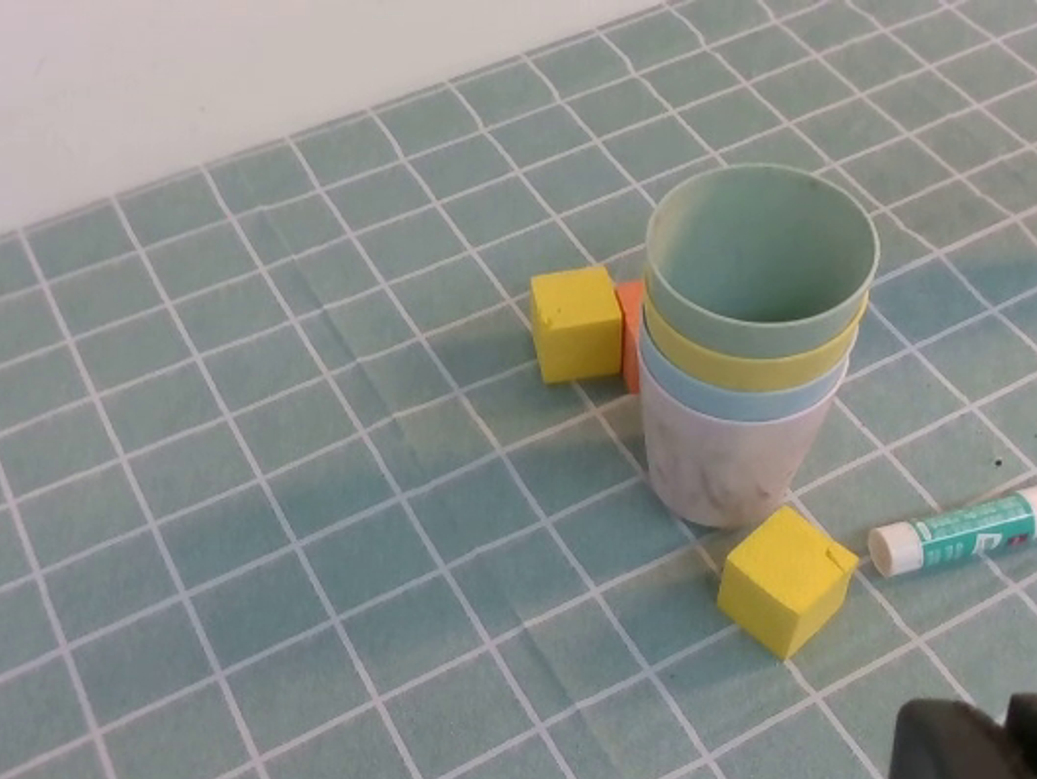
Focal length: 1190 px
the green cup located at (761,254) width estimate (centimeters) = 7.3
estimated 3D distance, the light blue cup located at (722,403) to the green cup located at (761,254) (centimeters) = 6.2
